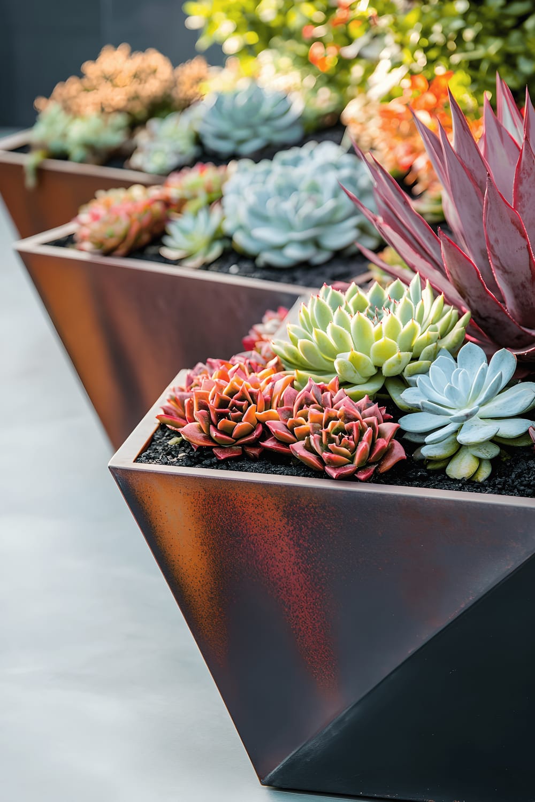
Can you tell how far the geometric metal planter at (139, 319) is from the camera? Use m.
Looks like 1.452 m.
